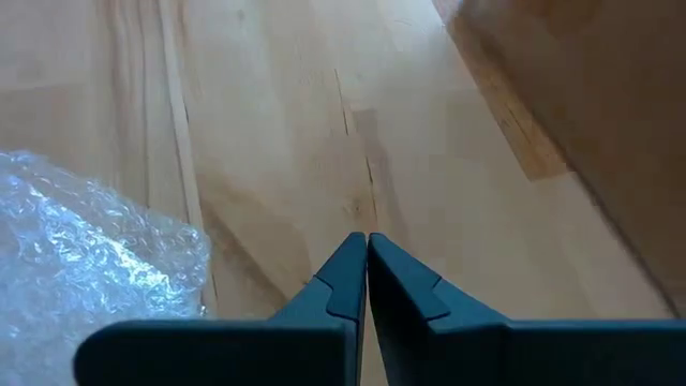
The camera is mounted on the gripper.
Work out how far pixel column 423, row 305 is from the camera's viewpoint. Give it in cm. 6.3 centimetres.
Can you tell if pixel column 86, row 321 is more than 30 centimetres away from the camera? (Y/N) N.
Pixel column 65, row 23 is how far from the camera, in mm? 175 millimetres.
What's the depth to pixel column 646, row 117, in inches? 6.8 inches.
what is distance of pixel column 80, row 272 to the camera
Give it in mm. 133 millimetres.
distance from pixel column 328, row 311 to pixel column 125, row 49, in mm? 185 millimetres.
